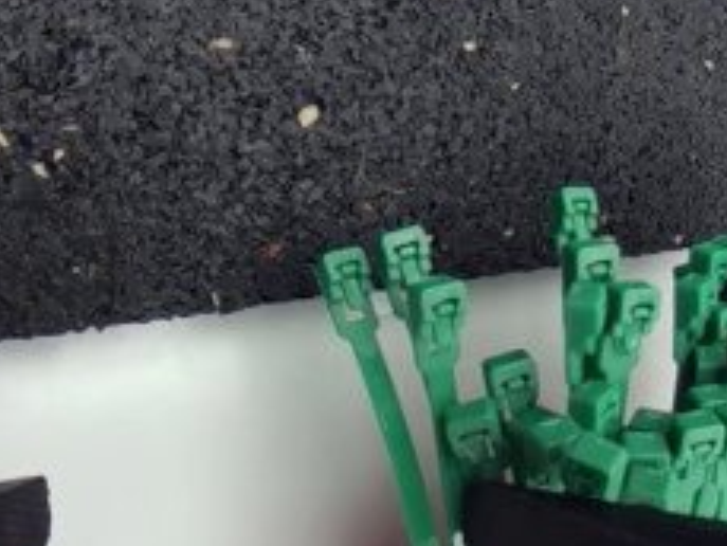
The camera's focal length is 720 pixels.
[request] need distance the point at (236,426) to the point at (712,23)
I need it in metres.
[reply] 0.178
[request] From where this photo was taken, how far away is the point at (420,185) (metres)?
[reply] 0.162
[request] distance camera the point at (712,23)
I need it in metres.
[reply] 0.192
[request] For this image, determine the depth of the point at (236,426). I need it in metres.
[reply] 0.164
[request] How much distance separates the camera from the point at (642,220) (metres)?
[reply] 0.190
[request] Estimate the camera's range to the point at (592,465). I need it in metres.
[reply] 0.090
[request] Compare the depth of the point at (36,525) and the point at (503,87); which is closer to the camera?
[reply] point at (36,525)
